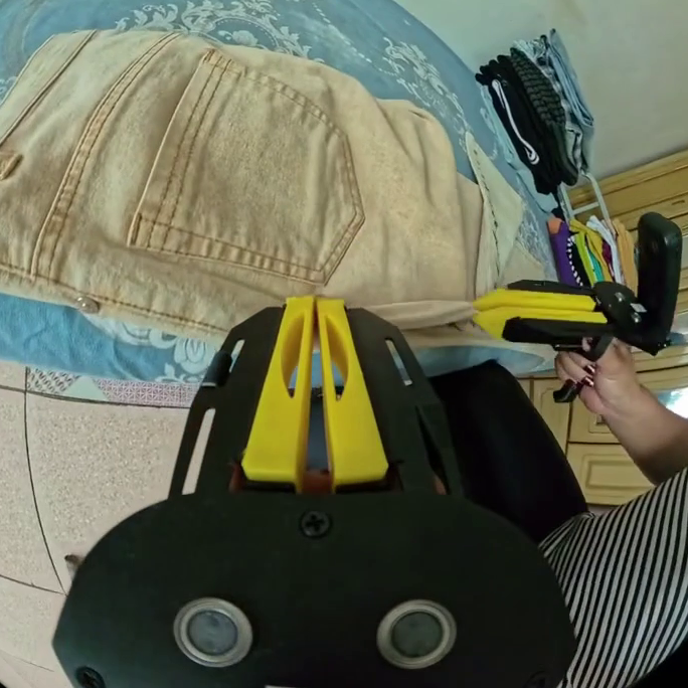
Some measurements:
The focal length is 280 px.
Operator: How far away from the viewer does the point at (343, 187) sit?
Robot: 10.3 in
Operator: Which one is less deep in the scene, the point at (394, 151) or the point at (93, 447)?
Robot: The point at (394, 151)
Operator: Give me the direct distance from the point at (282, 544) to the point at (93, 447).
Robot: 40.4 in
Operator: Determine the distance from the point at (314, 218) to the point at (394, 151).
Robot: 4.9 in
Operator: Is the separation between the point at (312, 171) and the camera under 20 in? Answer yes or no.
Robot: Yes
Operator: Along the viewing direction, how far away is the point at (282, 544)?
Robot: 1.9 in
